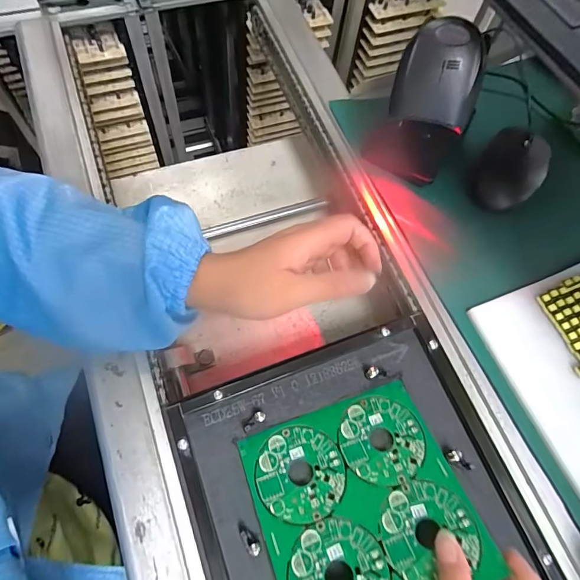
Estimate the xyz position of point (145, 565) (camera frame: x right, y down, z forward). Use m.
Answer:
(-0.098, 0.185, 0.271)

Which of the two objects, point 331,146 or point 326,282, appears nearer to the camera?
point 326,282

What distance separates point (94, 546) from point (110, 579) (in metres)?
0.061

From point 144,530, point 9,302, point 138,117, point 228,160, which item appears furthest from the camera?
point 138,117

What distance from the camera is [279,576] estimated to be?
0.874 ft

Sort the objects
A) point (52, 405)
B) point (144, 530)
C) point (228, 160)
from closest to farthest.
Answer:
point (144, 530) < point (52, 405) < point (228, 160)

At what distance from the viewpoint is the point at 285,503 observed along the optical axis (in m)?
0.290

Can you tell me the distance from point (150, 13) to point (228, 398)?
1.796 ft

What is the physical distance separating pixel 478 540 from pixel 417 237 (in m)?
0.256

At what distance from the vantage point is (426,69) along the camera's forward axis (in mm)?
324

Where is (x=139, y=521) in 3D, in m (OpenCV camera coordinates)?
(-0.105, 0.162, 0.280)

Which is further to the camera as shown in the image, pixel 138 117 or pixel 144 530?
pixel 138 117

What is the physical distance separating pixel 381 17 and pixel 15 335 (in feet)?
3.676

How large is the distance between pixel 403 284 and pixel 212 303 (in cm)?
19.1

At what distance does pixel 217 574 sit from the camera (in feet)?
0.921

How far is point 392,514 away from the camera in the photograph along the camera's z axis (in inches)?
11.28

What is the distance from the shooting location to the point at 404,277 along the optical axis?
1.275ft

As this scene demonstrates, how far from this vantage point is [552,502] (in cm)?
31.1

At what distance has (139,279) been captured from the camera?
0.300 meters

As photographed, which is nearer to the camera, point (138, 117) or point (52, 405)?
point (52, 405)

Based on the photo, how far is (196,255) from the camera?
0.974 ft

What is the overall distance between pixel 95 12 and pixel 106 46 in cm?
4.4

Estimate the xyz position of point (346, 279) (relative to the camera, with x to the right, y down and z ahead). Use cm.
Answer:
(4.0, -0.8, 28.7)
